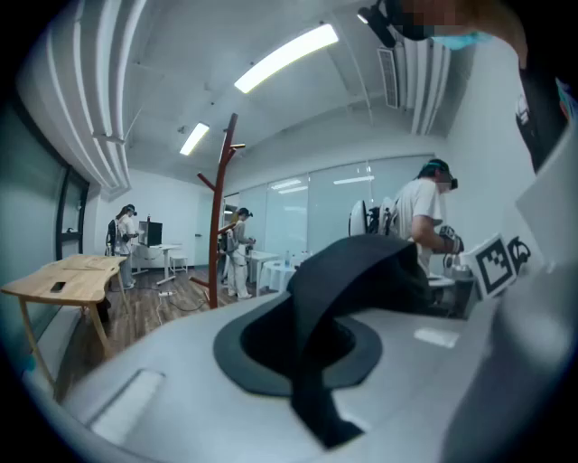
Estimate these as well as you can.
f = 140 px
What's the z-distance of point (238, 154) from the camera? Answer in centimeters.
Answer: 360.9 centimeters.
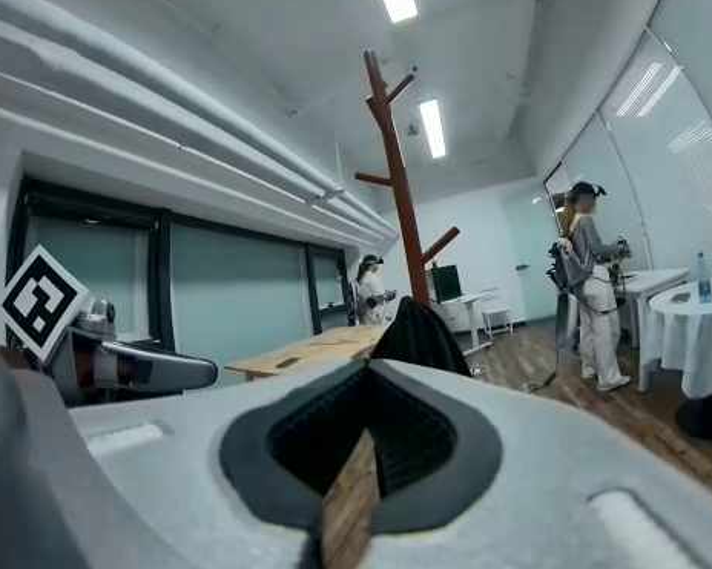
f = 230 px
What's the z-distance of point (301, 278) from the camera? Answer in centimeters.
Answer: 284.2 centimeters.
